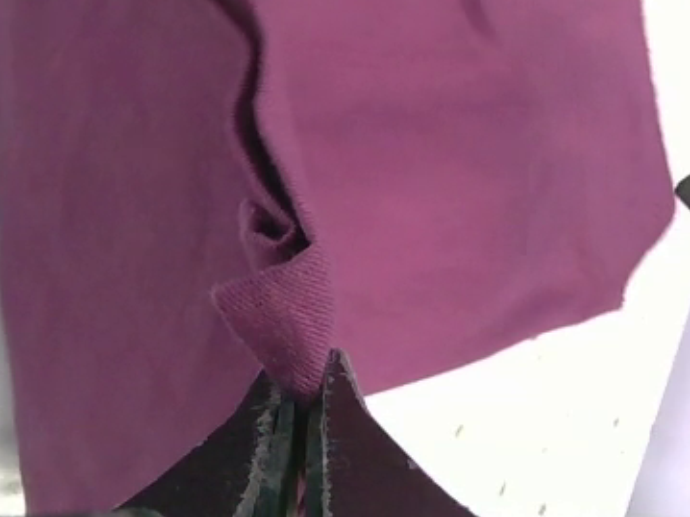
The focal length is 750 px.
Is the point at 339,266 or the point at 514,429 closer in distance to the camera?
the point at 339,266

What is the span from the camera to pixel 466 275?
1.551ft

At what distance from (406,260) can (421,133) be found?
0.071 meters

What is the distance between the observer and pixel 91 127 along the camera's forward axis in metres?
0.233

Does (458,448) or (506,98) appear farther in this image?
(458,448)

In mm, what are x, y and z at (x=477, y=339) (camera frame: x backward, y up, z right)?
(-508, -54, 90)

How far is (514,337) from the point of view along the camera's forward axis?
0.547 m

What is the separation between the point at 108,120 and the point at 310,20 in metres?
0.132

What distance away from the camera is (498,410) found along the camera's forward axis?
0.588m

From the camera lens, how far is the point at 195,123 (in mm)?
226

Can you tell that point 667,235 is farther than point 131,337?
Yes

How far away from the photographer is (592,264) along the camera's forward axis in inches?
23.90

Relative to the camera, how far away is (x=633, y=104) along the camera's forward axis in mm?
589

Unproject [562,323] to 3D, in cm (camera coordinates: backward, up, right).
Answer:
(-60.1, -5.2, 17.4)

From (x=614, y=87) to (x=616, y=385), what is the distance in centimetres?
32.4

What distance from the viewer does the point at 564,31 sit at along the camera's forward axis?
48.9 cm

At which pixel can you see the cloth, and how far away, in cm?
[458,52], 41.3 cm

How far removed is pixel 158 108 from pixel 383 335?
23.3 centimetres
